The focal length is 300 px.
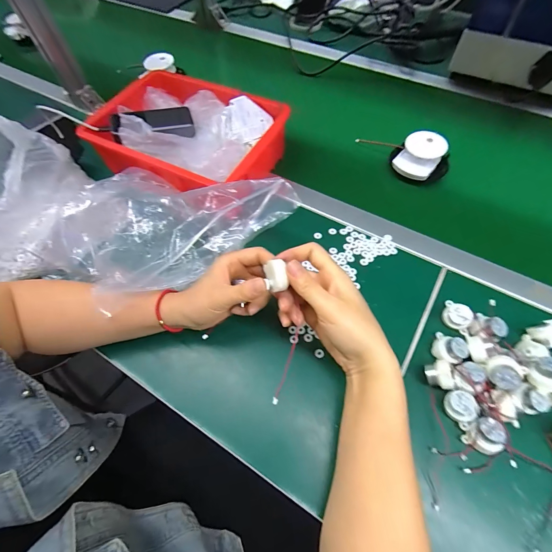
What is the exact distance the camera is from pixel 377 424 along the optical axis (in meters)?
0.262

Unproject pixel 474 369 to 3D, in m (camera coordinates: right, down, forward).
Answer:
(0.223, 0.105, 0.337)

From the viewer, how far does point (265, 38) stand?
0.780 metres

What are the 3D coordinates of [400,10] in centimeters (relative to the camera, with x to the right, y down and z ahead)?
(30.5, -65.0, 73.6)

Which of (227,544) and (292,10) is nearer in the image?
(227,544)

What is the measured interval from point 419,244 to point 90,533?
0.498 meters

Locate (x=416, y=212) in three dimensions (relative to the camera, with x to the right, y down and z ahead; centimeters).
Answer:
(26.8, -12.2, 57.5)

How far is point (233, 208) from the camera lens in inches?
13.04

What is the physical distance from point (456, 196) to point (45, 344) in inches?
26.38

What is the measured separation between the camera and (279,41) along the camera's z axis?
2.516 feet

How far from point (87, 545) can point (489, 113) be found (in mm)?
842

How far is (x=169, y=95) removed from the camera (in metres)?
0.549

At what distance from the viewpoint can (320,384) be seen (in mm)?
372

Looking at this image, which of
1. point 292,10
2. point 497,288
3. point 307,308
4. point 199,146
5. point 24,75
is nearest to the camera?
point 307,308

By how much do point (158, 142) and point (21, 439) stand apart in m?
0.385

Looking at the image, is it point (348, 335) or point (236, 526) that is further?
point (236, 526)

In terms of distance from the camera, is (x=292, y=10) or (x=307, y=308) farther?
(x=292, y=10)

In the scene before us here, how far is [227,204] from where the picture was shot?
1.100ft

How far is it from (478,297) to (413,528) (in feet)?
0.952

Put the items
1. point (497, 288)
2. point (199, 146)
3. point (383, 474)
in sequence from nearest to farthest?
point (383, 474), point (497, 288), point (199, 146)

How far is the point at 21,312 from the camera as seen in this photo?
35.0 cm

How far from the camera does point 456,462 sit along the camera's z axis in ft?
1.055

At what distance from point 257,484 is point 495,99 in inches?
31.88
